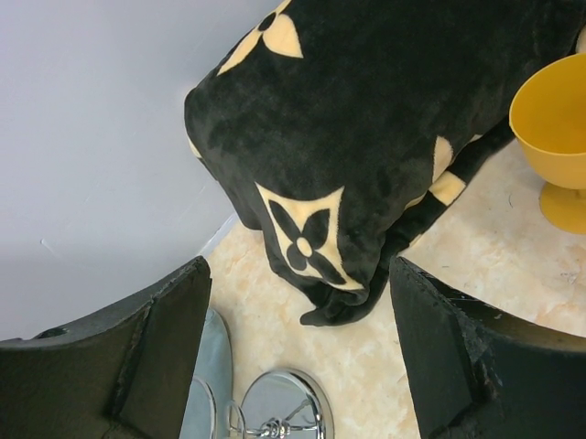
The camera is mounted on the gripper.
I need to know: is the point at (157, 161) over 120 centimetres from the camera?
no
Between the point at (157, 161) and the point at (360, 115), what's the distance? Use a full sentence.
A straight line from the point at (157, 161) to the point at (360, 115) would be 34.8 centimetres long.
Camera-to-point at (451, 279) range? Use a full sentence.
The point at (451, 279) sits 41.0 centimetres from the camera.
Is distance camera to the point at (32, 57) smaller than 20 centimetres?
no
